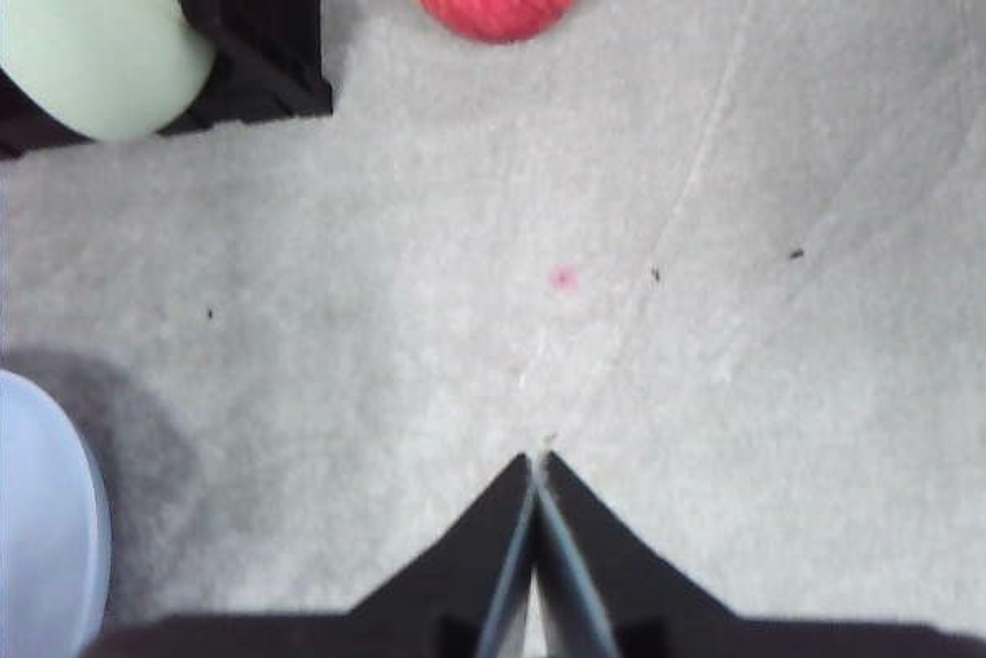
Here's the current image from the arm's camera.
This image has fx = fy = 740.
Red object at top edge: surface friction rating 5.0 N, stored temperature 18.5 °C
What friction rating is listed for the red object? The listed surface friction rating is 5.0 N.
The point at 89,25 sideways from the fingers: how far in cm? Left 12.8cm
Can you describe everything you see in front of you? I see a light grey, cloth-like surface with a few small dark specks and a pink spot on it. Part of a rounded red object shows at the top edge, a pale green rounded object sits with a black holder at the top left, and part of a pale blue, round-edged dish-like item is at the left. My dark gripper fingers come in from the bottom, with their tips together.
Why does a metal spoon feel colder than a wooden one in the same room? Metal conducts heat away from your hand faster than wood does, so it feels colder even at the same temperature.
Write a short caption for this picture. A robot gripper hovers over a mostly empty grey surface with colourful objects around the edges.
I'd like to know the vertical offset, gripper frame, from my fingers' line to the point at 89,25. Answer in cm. Up 7.6cm
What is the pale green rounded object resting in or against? A black box-like holder
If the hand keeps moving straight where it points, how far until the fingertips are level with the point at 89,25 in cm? Roughly 11.4cm
